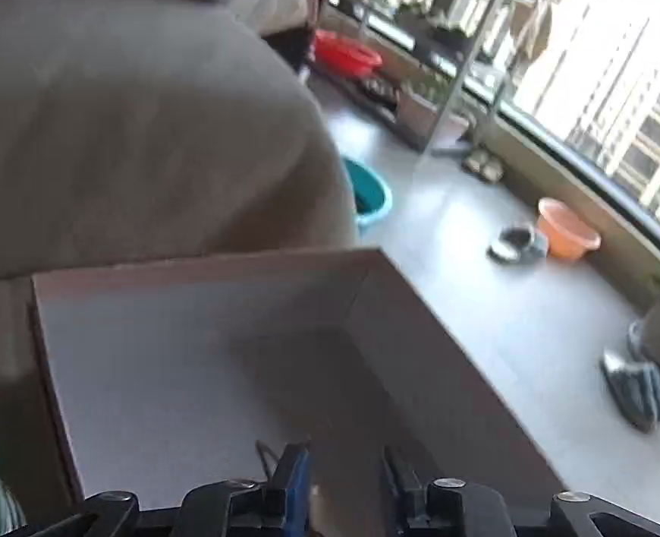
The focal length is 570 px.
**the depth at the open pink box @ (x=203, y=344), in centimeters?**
30.6 centimeters.

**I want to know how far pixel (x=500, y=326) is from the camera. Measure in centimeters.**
142.0 centimeters.

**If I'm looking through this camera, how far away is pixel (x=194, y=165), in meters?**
0.319 meters.

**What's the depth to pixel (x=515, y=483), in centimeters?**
25.3 centimeters.

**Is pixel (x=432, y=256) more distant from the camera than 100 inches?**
No.

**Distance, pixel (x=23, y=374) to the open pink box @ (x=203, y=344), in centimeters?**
10.1 centimeters.

